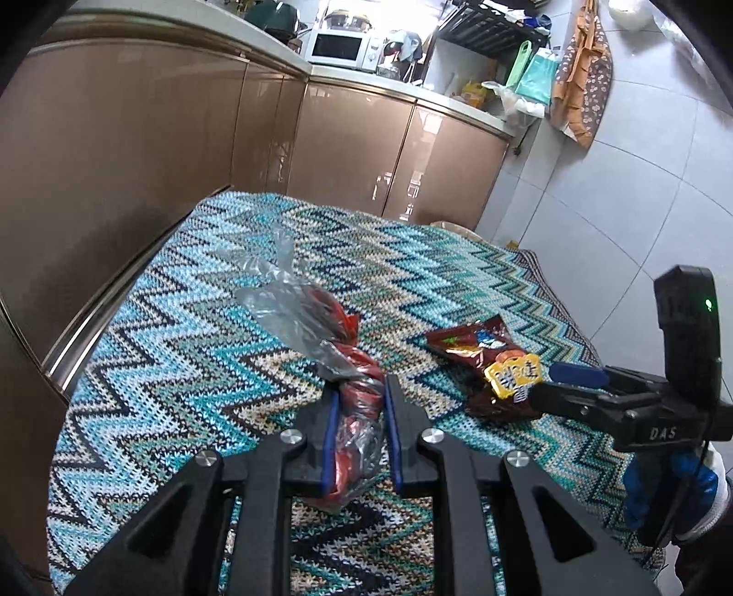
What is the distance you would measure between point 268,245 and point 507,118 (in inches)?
44.81

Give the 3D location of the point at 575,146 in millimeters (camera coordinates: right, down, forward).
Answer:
(817, -624, 707)

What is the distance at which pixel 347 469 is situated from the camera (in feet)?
0.285

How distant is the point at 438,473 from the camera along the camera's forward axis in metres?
0.064

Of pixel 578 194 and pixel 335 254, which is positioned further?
pixel 578 194

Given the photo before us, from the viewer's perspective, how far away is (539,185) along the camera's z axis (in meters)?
0.914

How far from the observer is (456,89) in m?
1.192

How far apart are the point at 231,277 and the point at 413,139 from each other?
1064mm

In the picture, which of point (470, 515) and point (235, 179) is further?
point (235, 179)

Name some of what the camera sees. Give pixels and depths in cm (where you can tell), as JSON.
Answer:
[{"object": "cloth", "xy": [183, 366], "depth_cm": 16.9}, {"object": "clear wrapper", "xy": [320, 330]}]

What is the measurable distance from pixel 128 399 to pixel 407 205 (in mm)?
1241

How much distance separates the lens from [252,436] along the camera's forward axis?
150 millimetres

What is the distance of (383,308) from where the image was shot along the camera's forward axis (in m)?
0.275

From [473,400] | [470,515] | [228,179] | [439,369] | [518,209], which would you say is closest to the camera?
[470,515]

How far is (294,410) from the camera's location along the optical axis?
172 mm

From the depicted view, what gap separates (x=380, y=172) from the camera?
43.48 inches

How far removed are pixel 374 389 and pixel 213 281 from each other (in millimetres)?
209

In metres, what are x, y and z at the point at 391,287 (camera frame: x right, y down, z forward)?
(0.031, -0.023, 0.305)
